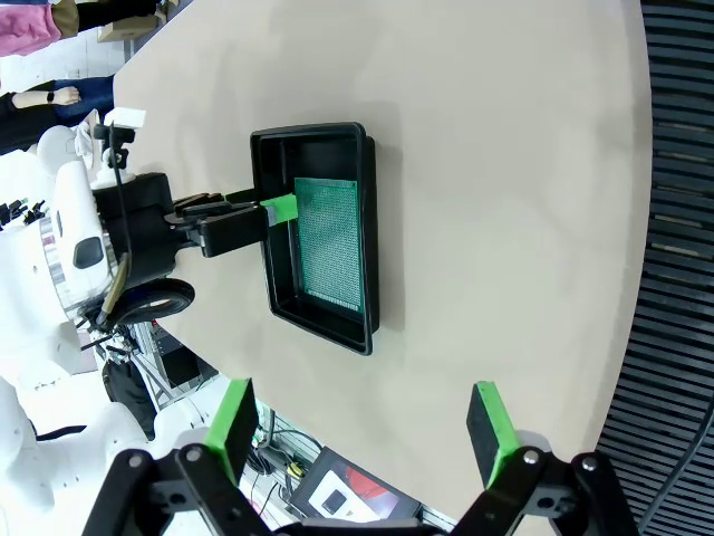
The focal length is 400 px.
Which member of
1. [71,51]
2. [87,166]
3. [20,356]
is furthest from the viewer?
[71,51]

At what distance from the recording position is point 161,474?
3.38 inches

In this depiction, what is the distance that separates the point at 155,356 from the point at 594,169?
2.296 m

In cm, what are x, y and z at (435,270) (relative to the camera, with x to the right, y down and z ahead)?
(6.0, -0.6, 29.6)

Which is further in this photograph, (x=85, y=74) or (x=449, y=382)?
(x=85, y=74)

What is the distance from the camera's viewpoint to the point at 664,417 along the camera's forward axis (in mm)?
179

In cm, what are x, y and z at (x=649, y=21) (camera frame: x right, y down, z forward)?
(14.3, -12.5, 12.4)

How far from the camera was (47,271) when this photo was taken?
8.90 inches

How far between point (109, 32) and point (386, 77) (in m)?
2.926

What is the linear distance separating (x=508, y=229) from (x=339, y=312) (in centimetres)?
19.4

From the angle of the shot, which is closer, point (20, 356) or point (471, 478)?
point (20, 356)

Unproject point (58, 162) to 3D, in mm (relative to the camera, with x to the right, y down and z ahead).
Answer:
(-1493, -584, 1549)

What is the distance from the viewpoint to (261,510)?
114.5 centimetres

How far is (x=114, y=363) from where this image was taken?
1.818 m

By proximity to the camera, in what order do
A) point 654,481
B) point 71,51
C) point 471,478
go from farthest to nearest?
point 71,51 > point 471,478 > point 654,481

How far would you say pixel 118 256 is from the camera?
26.9 centimetres

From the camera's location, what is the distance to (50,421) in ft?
7.740

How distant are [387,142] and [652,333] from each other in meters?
0.222

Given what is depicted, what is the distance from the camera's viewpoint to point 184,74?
46.3 centimetres

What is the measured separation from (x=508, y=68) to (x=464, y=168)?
0.240 feet

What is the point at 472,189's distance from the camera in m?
0.253

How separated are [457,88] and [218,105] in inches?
12.28

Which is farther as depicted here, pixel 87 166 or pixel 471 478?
pixel 87 166
